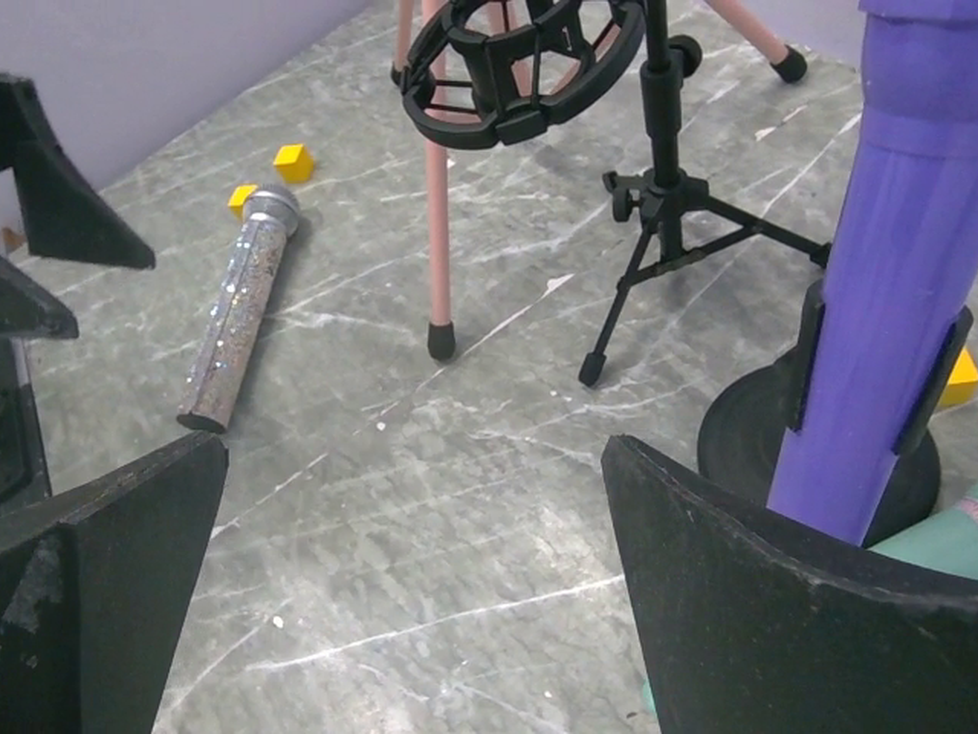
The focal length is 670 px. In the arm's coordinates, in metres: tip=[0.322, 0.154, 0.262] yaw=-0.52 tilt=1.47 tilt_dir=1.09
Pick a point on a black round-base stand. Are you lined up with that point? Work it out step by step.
Black round-base stand: at (744, 424)
Going straight down, the gripper lands at: (576, 656)
Gap right in the image ≈ 0.109 m
Gap up in the image ≈ 0.112 m
Image right, in the arm's axes = (cos(yaw), sin(yaw)) = (cos(-0.52), sin(-0.52)) = (0.868, -0.497)
Image up, in the arm's axes = (-sin(yaw), cos(yaw)) = (0.497, 0.868)
Move = gap right × image right + gap up × image up = 0.109 × (0.868, -0.497) + 0.112 × (0.497, 0.868) = (0.150, 0.043) m
New position = tip + move = (0.322, 0.154) + (0.150, 0.043) = (0.472, 0.197) m
Length of the move = √(0.150² + 0.043²) = 0.156 m
Lined up (within 0.02 m)? 0.156 ≥ 0.02, so no
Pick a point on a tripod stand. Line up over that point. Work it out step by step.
Tripod stand: at (663, 191)
Going straight down, the gripper lands at: (576, 656)
Gap right in the image ≈ 0.090 m
Gap up in the image ≈ 0.230 m
Image right, in the arm's axes = (cos(yaw), sin(yaw)) = (cos(-0.52), sin(-0.52)) = (0.868, -0.497)
Image up, in the arm's axes = (-sin(yaw), cos(yaw)) = (0.497, 0.868)
Move = gap right × image right + gap up × image up = 0.090 × (0.868, -0.497) + 0.230 × (0.497, 0.868) = (0.192, 0.155) m
New position = tip + move = (0.322, 0.154) + (0.192, 0.155) = (0.514, 0.309) m
Length of the move = √(0.192² + 0.155²) = 0.247 m
Lined up before moving (within 0.02 m)? 0.247 ≥ 0.02, so no
